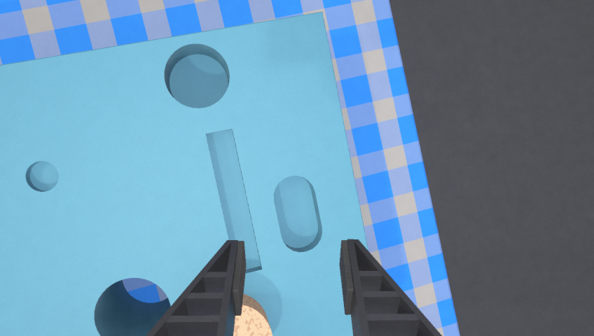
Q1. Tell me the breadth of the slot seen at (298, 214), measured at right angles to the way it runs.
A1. 2.4cm

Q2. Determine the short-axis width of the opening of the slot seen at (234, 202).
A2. 1.4cm

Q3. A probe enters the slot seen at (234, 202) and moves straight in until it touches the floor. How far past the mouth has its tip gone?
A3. 0.8cm

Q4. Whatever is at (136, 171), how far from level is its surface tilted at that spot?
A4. 0°

